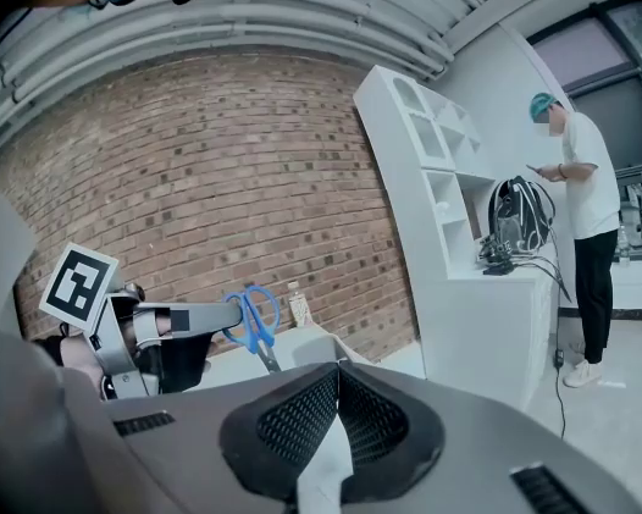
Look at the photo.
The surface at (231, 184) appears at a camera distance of 28.7 in.
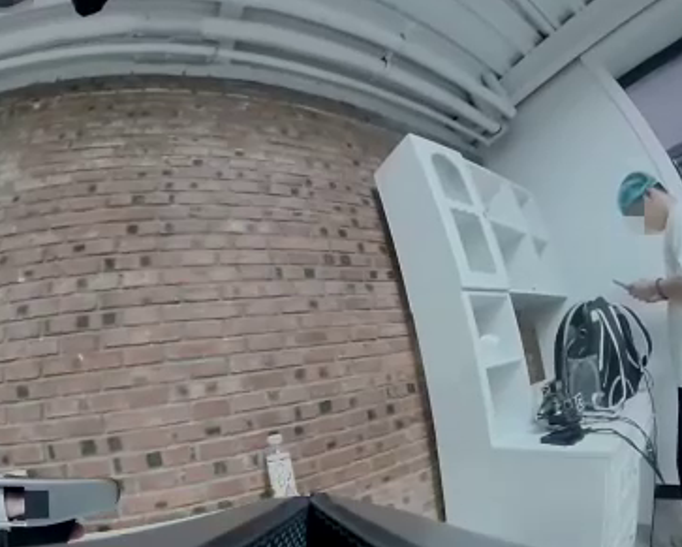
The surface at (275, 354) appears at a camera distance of 32.6 in.
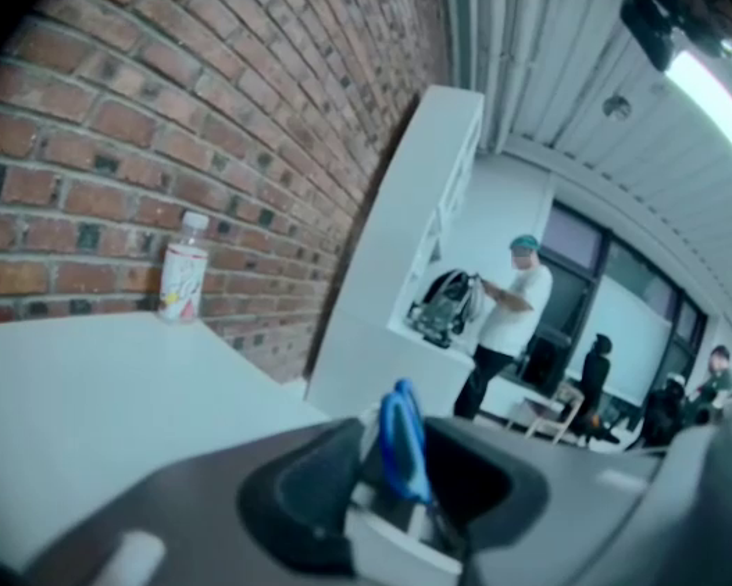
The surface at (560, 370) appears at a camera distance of 66.0 in.
